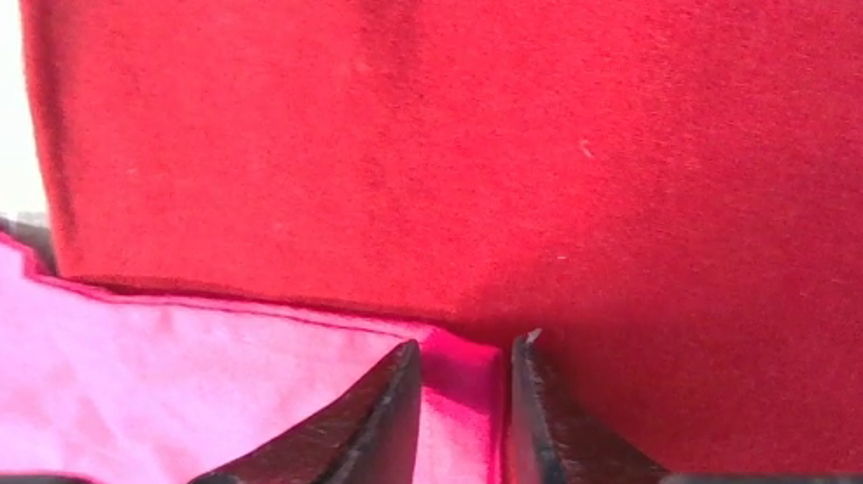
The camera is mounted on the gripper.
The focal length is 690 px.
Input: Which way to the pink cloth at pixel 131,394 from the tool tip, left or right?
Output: Left.
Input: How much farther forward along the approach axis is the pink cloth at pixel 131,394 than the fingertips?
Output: Around 1.9 centimeters.
